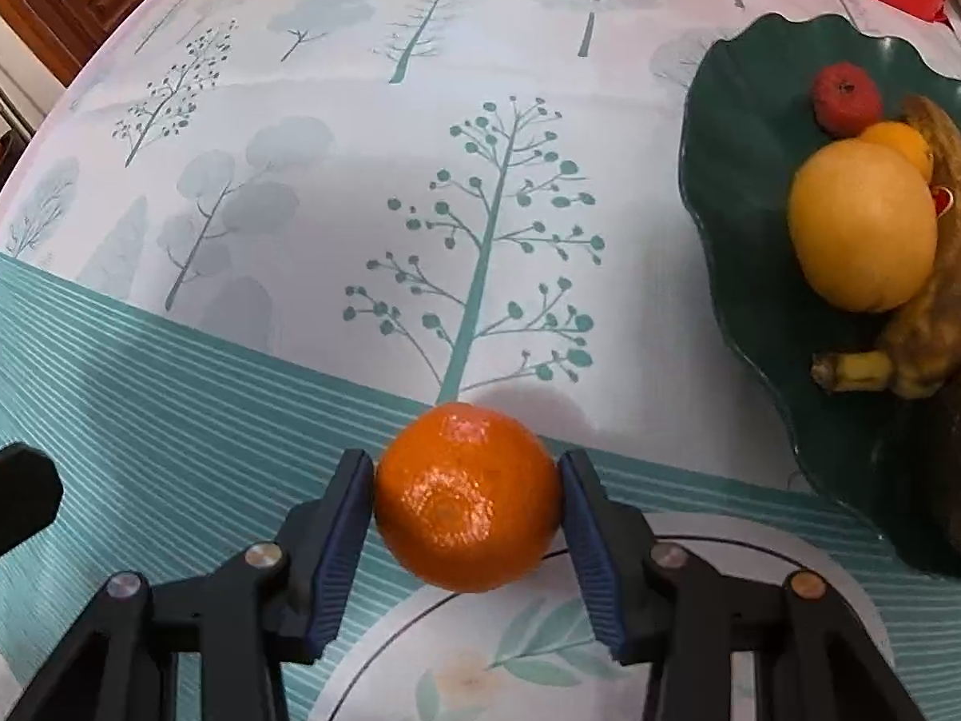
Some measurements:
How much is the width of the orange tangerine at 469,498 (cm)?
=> 4.2 centimetres
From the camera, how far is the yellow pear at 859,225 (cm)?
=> 9.6 centimetres
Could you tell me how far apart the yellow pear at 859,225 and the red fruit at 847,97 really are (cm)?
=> 8.2 centimetres
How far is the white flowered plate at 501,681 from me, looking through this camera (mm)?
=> 114 millimetres
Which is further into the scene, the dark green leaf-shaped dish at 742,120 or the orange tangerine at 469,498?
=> The dark green leaf-shaped dish
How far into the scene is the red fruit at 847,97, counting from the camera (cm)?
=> 12.8 centimetres
